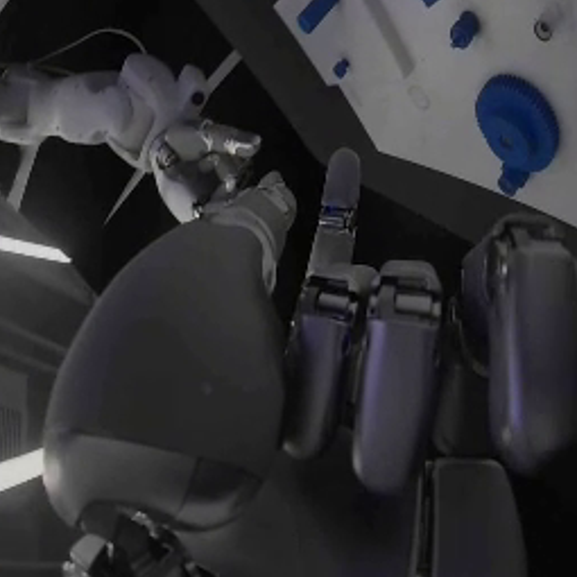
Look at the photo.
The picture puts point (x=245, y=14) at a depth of 44.2 cm.
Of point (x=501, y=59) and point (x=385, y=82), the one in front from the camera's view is point (x=501, y=59).
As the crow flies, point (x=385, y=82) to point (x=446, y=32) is 12.0 cm.
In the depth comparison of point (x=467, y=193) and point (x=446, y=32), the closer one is point (x=446, y=32).
